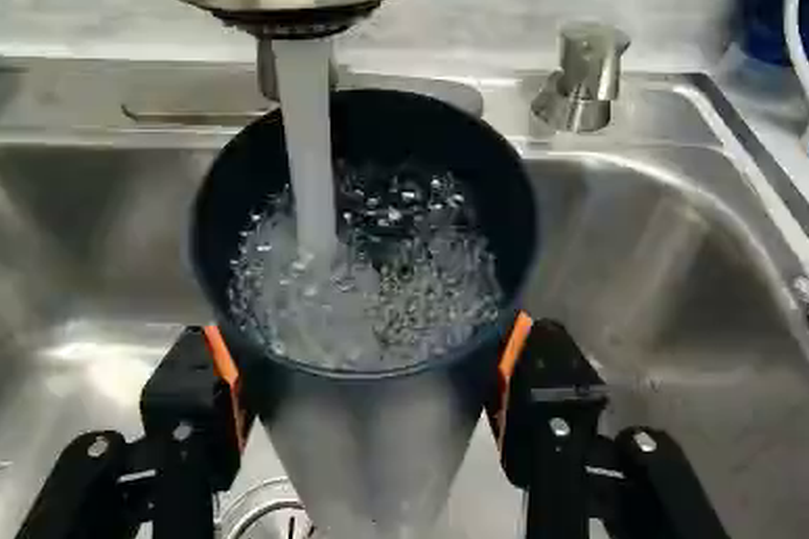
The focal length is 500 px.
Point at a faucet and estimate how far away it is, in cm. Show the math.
Location: (571, 103)
Edges: (564, 130), (597, 24)
Size in pixels = sqrt((597 - 564)^2 + (130 - 24)^2) = 111 px
Actual size: about 7.0 cm
Distance = focal length * actual size / size in pixels = 500 * 7.0 / 111 = 31.5 cm
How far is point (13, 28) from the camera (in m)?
0.42
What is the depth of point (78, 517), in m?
0.10
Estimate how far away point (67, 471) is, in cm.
11.4
